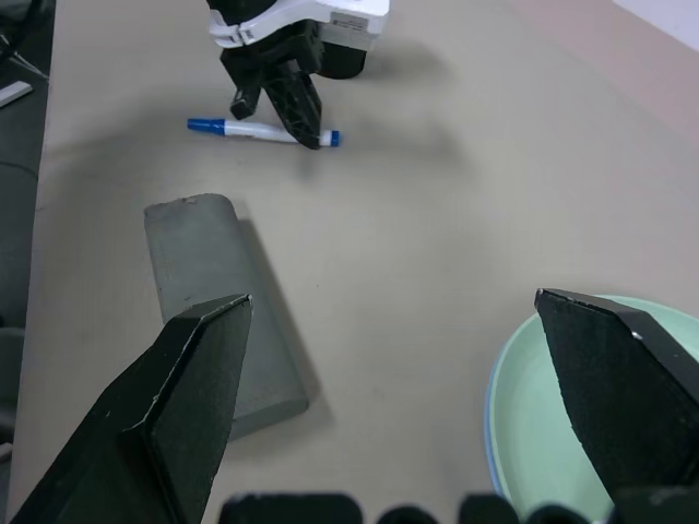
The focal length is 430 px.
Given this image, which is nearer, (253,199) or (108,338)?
(108,338)

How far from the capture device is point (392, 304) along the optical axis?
26.4cm

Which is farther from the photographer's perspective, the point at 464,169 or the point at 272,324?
the point at 464,169

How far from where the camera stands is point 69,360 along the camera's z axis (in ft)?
0.749

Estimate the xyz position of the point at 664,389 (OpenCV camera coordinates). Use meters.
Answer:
(0.048, 0.019, 0.064)

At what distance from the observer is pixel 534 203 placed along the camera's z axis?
335mm

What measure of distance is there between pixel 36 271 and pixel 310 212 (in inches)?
6.89

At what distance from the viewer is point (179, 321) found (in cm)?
8.1

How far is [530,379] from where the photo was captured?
0.232 metres

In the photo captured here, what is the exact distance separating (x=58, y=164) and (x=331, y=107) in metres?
0.222

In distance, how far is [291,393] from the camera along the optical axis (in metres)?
0.208

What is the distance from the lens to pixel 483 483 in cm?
20.7

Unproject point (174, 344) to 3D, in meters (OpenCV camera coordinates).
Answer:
(-0.029, 0.014, 0.074)

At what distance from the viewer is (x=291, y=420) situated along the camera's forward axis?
8.59 inches

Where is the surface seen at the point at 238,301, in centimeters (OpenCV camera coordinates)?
(-2.4, 0.9, 9.8)

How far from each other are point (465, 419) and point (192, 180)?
9.57 inches

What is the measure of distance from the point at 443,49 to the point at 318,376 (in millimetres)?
398

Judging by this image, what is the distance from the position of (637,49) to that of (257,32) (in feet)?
1.575

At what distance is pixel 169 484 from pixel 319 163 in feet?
0.969

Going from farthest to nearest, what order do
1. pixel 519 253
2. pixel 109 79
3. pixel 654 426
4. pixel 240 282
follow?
pixel 109 79 → pixel 519 253 → pixel 240 282 → pixel 654 426

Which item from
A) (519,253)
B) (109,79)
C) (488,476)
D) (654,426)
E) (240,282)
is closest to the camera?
(654,426)

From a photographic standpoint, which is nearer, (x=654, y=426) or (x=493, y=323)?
(x=654, y=426)

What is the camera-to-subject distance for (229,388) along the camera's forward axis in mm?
89
